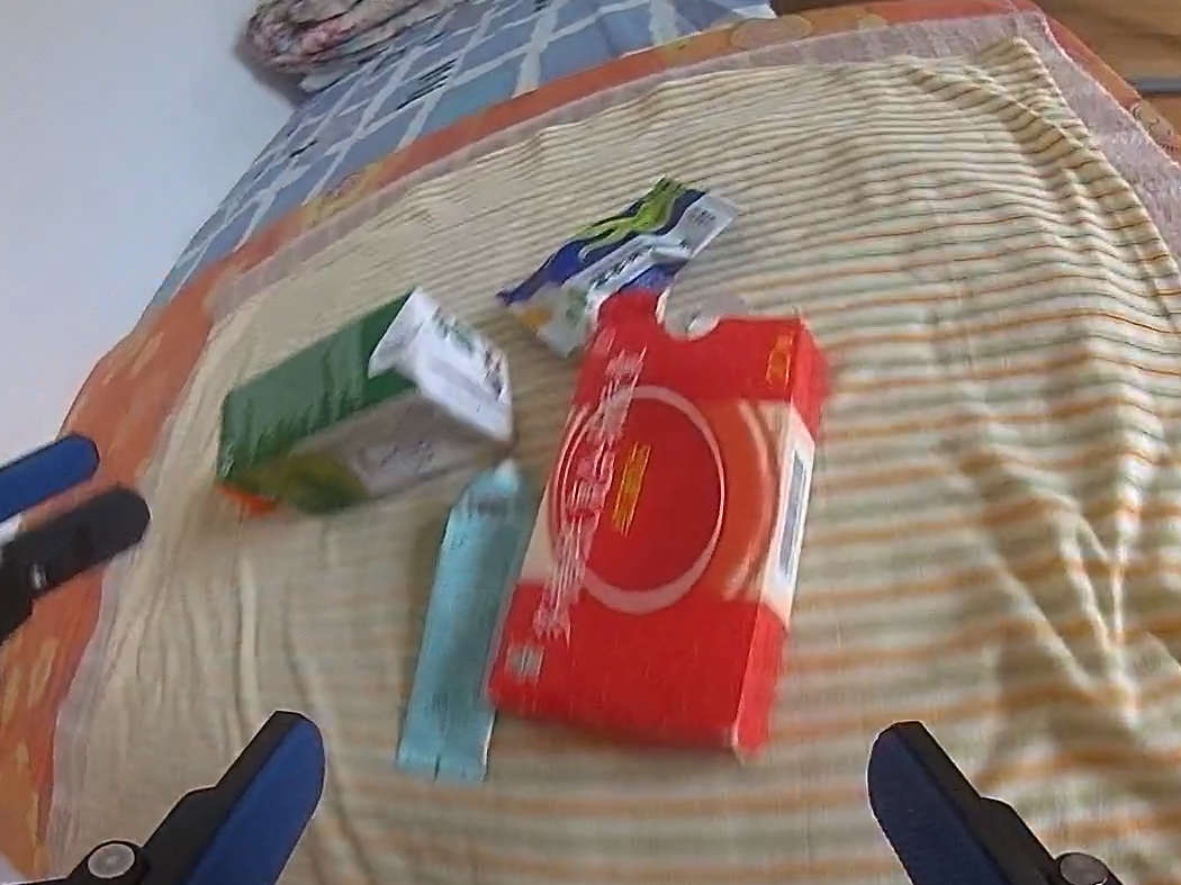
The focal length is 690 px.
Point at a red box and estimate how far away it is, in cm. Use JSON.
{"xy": [650, 604], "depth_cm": 18.1}
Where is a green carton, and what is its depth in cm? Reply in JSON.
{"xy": [400, 396], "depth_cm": 21.5}
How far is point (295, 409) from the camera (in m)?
0.233
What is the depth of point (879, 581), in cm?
18.0
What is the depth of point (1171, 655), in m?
0.128
